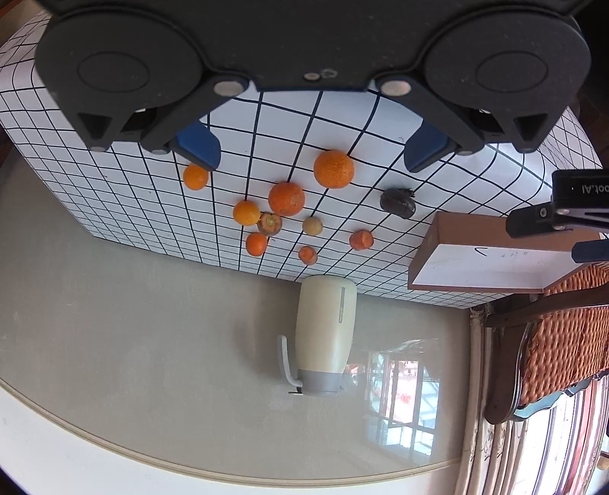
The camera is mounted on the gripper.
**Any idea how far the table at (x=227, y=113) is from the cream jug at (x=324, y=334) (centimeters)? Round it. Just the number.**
49

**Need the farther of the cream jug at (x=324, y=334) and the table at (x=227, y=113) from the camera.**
cream jug

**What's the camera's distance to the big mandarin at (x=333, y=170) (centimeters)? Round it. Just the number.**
27

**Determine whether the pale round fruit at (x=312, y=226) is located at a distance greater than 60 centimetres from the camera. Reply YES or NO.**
NO

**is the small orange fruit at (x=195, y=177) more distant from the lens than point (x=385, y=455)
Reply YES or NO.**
NO

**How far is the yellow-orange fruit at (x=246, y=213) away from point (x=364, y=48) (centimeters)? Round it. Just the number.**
34

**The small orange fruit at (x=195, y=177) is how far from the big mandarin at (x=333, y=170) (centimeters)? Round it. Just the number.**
16

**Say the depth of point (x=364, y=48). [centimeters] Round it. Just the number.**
5

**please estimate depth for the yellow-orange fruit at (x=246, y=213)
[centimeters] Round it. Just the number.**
37

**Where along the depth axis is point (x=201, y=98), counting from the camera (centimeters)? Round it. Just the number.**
6

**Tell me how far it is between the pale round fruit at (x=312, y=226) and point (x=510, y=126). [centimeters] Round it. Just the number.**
34

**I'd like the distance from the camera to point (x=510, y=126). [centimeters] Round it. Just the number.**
6

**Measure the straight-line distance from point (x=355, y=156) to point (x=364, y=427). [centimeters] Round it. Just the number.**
73

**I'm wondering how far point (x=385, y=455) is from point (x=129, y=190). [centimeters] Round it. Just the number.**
91

